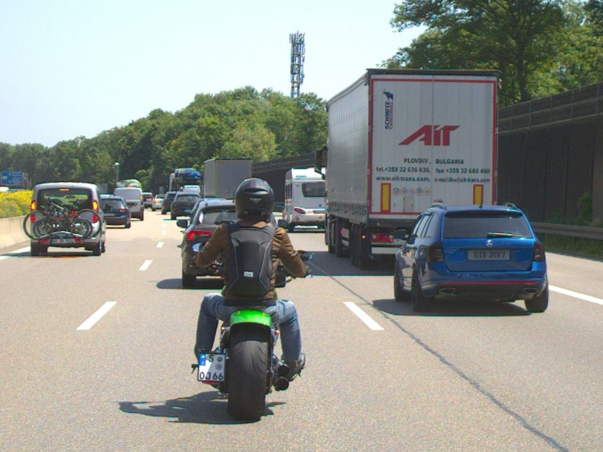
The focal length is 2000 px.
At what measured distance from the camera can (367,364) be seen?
18413mm

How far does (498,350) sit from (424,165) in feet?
62.1

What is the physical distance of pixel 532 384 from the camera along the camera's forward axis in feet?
54.4

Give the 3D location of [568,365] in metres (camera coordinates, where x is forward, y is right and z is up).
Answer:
(18.51, 2.47, -1.28)

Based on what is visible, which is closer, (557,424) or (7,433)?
(7,433)

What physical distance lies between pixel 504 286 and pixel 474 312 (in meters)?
0.77

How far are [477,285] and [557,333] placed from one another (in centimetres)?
304

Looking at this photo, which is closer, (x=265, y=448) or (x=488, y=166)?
(x=265, y=448)

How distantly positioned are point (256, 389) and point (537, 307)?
15222 millimetres

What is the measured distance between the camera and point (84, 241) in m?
48.0

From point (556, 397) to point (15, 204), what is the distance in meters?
45.7

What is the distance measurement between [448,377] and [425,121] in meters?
22.0

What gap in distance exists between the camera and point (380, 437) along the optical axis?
1286 cm

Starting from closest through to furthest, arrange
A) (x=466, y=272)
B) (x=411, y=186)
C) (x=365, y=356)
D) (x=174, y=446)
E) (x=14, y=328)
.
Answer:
1. (x=174, y=446)
2. (x=365, y=356)
3. (x=14, y=328)
4. (x=466, y=272)
5. (x=411, y=186)

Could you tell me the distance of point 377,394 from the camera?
51.0ft

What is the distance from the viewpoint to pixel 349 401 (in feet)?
49.5

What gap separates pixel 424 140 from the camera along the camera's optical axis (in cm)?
3896

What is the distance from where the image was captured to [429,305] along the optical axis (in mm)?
28122

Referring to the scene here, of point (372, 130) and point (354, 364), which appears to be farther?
point (372, 130)

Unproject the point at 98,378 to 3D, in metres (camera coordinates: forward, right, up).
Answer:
(16.69, -1.69, -1.27)

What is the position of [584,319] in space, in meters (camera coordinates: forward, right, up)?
(25.18, 3.56, -1.17)

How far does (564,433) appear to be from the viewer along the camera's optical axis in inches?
521

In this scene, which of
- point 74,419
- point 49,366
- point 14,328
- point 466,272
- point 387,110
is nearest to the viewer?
point 74,419
